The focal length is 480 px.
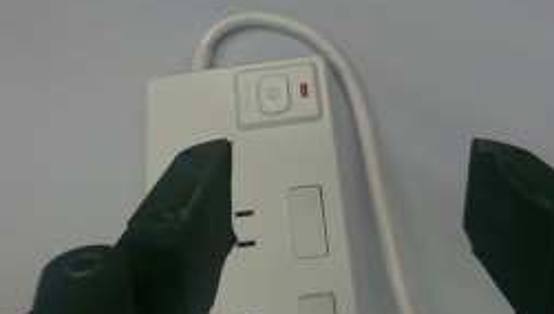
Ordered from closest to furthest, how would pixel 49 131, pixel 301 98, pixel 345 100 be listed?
pixel 301 98, pixel 345 100, pixel 49 131

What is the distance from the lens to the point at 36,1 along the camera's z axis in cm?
28.5

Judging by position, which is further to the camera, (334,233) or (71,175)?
(71,175)

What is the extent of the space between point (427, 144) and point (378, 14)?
75mm

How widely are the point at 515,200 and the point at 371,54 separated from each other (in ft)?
0.56

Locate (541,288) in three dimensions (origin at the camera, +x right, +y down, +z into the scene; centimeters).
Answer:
(4.2, 2.1, 7.4)

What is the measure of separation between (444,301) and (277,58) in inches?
5.59

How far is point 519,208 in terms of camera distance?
8.0 centimetres

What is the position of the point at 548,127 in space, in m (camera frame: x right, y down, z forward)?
(0.128, -0.014, 0.217)

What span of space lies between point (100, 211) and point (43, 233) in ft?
0.10

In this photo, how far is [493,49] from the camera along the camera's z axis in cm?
23.2

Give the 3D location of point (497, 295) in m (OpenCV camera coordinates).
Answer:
(0.094, 0.059, 0.200)

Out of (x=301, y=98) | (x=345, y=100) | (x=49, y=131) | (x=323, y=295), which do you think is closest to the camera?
(x=323, y=295)

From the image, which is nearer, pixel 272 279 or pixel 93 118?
pixel 272 279

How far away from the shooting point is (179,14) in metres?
0.27

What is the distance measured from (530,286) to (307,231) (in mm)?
123

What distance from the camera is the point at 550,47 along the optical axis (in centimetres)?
22.8

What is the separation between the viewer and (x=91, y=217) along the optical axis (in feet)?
0.79

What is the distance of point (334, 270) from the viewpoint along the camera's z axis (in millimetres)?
190

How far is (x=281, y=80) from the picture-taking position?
0.709ft

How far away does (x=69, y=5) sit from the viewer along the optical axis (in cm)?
28.0

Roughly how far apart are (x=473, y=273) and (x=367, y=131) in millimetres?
77

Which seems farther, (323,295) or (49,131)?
(49,131)
